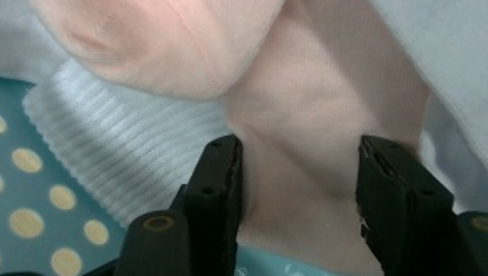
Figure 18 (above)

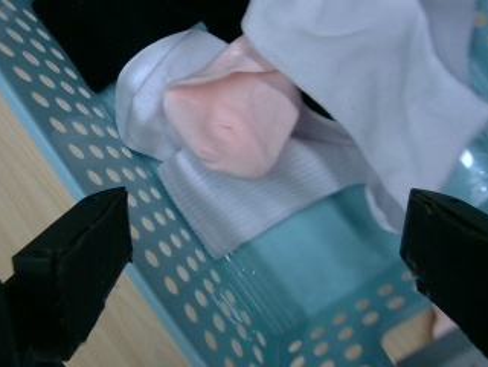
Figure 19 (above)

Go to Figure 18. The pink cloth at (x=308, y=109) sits 9 centimetres from the camera.
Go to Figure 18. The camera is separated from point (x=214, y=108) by 9 centimetres.
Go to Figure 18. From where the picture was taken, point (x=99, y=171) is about 12 centimetres away.
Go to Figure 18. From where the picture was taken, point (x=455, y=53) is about 7 centimetres away.
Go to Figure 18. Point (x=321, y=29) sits 8 centimetres from the camera.
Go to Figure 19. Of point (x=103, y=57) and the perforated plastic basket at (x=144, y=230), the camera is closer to the perforated plastic basket at (x=144, y=230).
